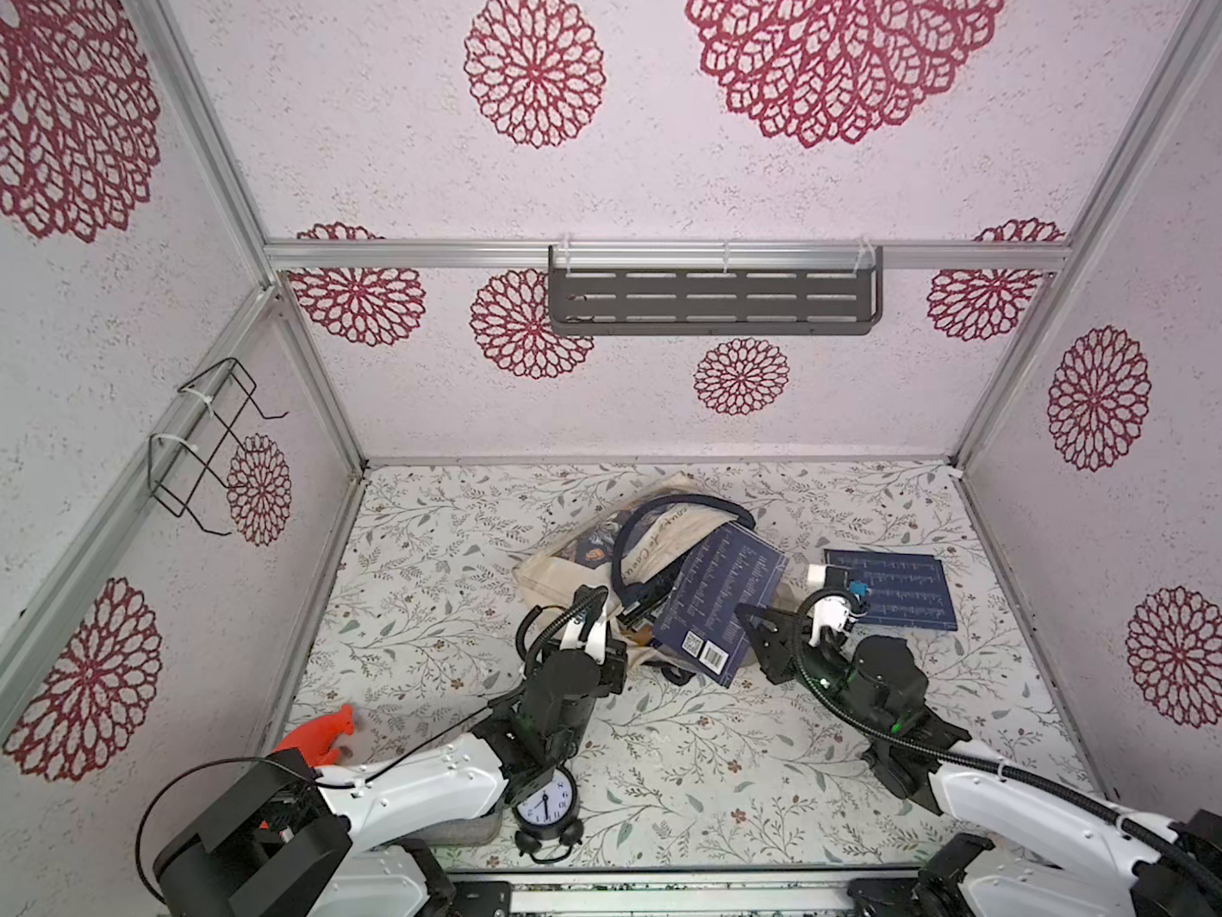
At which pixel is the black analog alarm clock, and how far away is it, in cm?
(545, 822), 80.1 cm
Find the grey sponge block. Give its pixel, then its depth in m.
(466, 833), 0.783 m
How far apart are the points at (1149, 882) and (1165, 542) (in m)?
0.555
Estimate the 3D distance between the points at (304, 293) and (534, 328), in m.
0.358
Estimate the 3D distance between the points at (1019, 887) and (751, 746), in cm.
35.3
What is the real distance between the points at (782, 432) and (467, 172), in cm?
69.1
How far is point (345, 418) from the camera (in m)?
1.188
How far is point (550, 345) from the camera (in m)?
1.089
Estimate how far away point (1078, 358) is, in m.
0.972
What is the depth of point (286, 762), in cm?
46.3
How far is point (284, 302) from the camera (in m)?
0.982
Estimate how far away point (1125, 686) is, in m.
0.882
